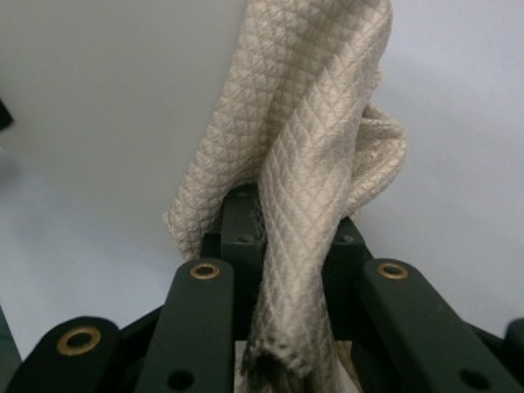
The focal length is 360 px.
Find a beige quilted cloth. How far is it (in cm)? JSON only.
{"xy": [303, 164], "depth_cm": 8.1}
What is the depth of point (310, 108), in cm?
8.0
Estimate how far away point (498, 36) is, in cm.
16.1
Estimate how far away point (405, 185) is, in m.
0.137
